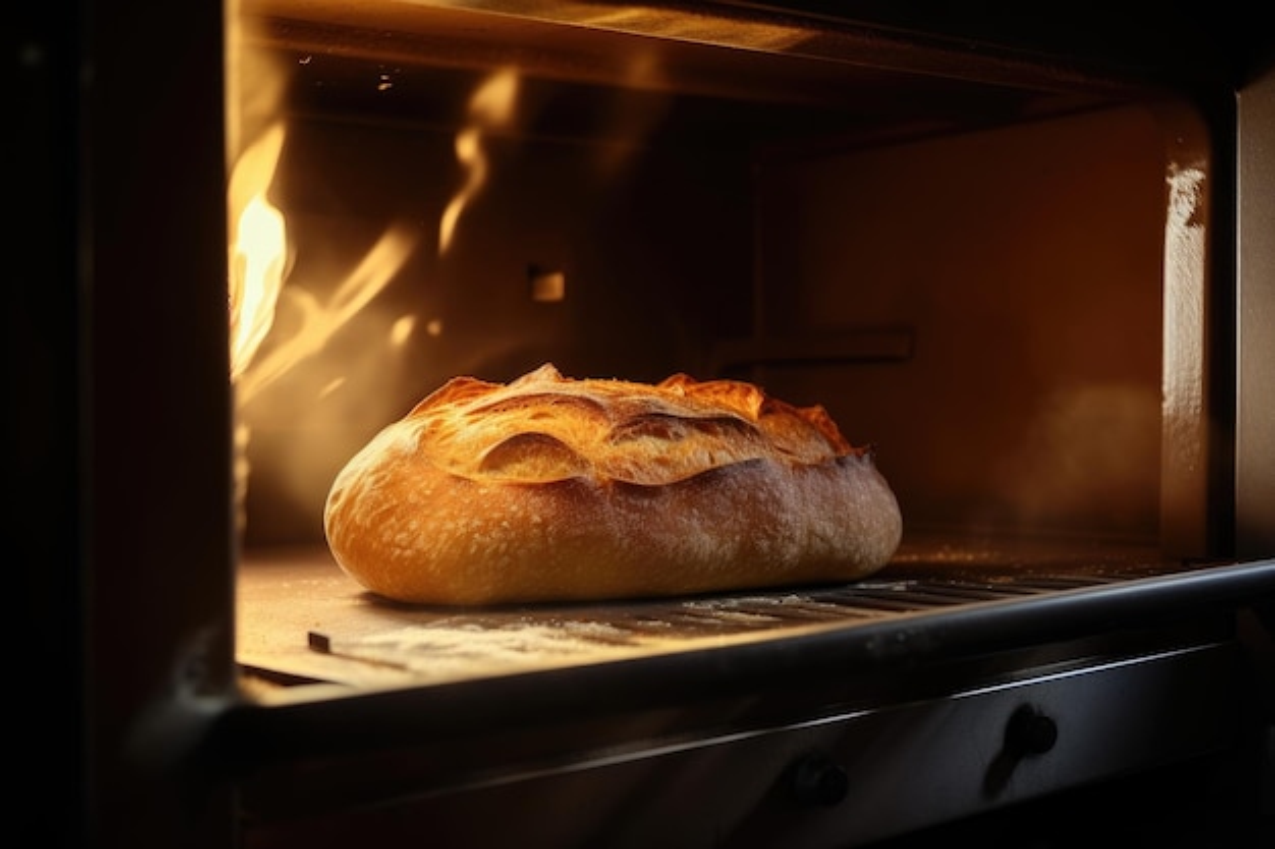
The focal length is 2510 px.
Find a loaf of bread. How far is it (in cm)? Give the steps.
Pixel: (605, 495)
Endpoints: (328, 499), (891, 491)
Span in pixels = √((891 - 328)² + (499 - 491)²) = 563 px
Physical span ≈ 27.0 cm
Depth = focal length · physical span / span in pixels = 2510 · 27.0 / 563 = 120.4 cm
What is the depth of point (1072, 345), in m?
1.487
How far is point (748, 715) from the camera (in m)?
1.058
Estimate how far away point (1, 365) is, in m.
0.878
